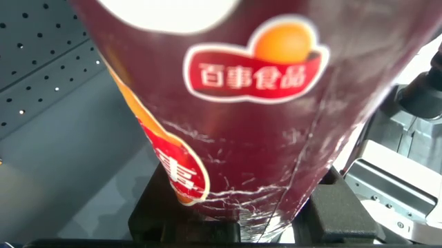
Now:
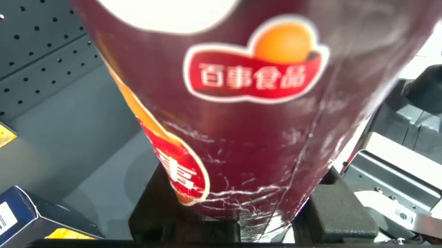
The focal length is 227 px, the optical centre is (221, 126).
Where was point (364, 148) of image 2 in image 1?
[361, 157]
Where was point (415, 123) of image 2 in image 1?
[408, 129]
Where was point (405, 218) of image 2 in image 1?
[402, 226]
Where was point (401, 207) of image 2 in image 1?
[398, 215]
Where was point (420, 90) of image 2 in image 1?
[412, 96]
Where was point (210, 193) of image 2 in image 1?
on the gripper
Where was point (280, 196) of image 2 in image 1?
on the gripper
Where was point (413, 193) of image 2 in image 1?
[409, 201]
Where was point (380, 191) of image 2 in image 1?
[377, 200]
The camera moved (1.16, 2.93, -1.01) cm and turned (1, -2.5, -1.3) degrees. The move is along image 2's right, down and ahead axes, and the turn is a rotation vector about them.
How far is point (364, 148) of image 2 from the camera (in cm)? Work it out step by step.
Same point in image 1: (361, 157)
Lens distortion: small
With the camera's turn undone = (361, 157) rotated by (-1, 2.5, 1.3) degrees = (375, 165)
Parallax in y = 165 − 148 = 17 px
Pixels from centre = 165 − 126 = 39 px
Depth = (focal length × move down − pixels from centre × move ahead) / parallax = (227 × 2.93 − 39 × (-1.01)) / 17 = (665.11 − (-39.39)) / 17 = 704.5 / 17 = 41.4 cm
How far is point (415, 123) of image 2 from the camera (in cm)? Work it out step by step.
Same point in image 1: (408, 129)
Lens distortion: small
With the camera's turn undone = (408, 129) rotated by (-1, 2.5, 1.3) degrees = (425, 138)
Parallax in y = 138 − 123 = 15 px
Pixels from centre = 138 − 126 = 12 px
Depth = (focal length × move down − pixels from centre × move ahead) / parallax = (227 × 2.93 − 12 × (-1.01)) / 15 = (665.11 − (-12.12)) / 15 = 677.23 / 15 = 45.1 cm
